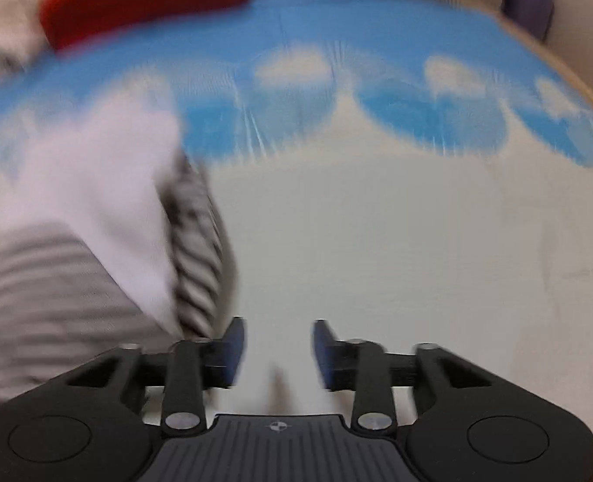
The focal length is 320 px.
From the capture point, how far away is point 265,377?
22.9 centimetres

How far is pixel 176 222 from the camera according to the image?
229 millimetres

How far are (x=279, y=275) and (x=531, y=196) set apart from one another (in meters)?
0.339

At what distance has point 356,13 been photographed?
701 mm

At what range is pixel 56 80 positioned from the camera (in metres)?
0.557

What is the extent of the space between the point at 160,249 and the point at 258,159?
0.197m

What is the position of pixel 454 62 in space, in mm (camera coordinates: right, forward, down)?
(334, 549, -374)

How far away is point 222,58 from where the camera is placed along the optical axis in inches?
20.96

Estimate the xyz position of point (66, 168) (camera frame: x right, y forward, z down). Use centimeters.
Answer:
(-18.9, 21.5, -6.2)

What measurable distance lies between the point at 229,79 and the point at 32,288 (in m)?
0.437

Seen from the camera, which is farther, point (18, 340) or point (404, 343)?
point (404, 343)

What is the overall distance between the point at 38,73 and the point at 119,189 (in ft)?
2.788

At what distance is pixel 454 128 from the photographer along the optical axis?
411mm

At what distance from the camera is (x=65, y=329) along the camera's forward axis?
166 millimetres

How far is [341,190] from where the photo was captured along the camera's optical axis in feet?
1.106

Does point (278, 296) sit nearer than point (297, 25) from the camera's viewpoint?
Yes

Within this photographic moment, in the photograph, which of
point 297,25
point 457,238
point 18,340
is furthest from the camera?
point 297,25

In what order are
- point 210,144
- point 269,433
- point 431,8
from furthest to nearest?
point 431,8 → point 210,144 → point 269,433

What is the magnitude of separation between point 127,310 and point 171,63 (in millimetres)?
548

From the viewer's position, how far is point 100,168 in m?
0.215

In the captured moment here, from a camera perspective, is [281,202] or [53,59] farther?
[53,59]

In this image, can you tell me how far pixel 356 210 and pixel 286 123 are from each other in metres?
0.166

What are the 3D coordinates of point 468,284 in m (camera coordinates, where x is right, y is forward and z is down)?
(0.163, 0.274, 0.040)
